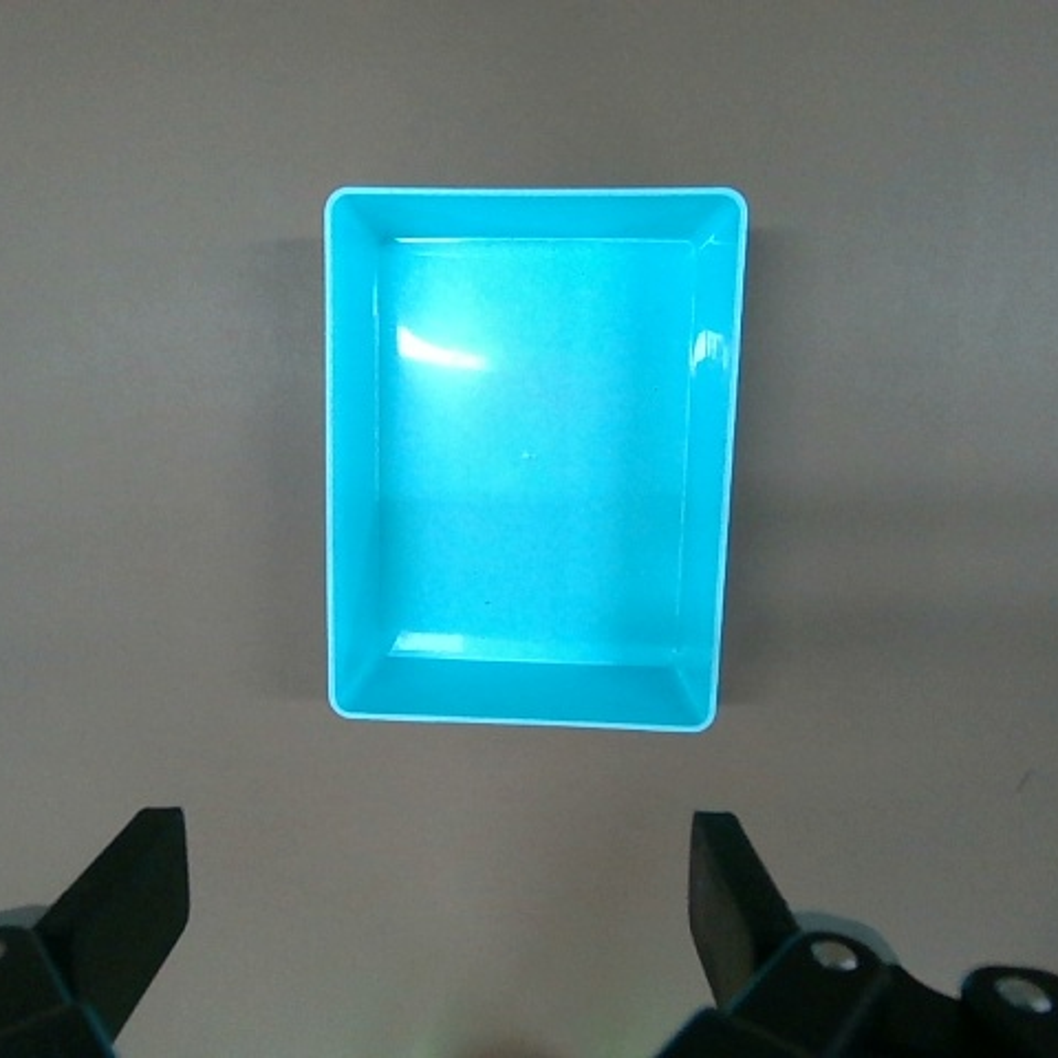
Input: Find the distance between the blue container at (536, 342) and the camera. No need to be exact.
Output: Around 23 inches
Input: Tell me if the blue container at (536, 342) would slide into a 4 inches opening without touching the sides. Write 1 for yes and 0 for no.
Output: 0
